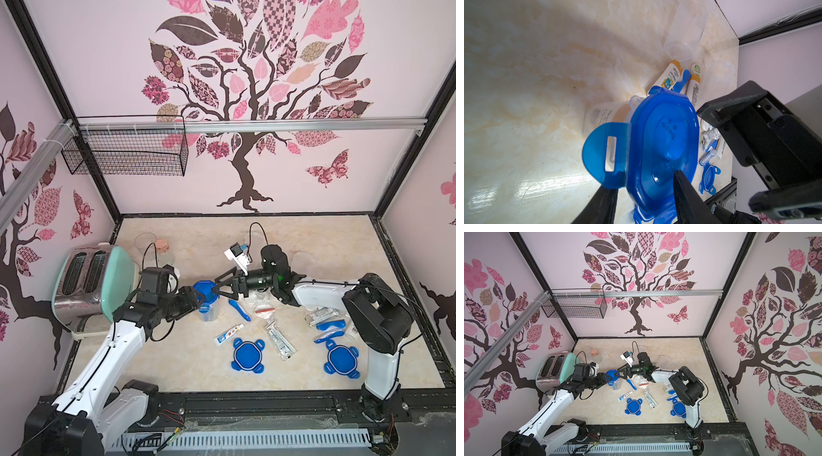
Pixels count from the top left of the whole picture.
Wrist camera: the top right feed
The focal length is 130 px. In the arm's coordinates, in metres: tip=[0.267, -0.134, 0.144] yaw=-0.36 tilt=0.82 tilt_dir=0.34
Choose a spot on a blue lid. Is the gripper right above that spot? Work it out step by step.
Blue lid: pixel (661, 147)
Where the gripper would land: (644, 178)
Offset right in the image: about 0.007 m
Offset up in the image: about 0.023 m
Image right, in the arm's axes = (cos(yaw), sin(yaw)) = (cos(-0.36), sin(-0.36)) = (0.936, -0.352)
Image up, in the arm's axes = (-sin(yaw), cos(yaw)) = (0.352, 0.936)
Move = offset right * image right + offset up * image up = 0.007 * (0.936, -0.352) + 0.023 * (0.352, 0.936) = (0.015, 0.019) m
Target = tip + move = (0.267, -0.134) + (0.015, 0.019) = (0.282, -0.115) m
Distance to move = sqrt(0.015^2 + 0.019^2) = 0.024 m
Lined up (within 0.02 m)? 0.024 >= 0.02, so no
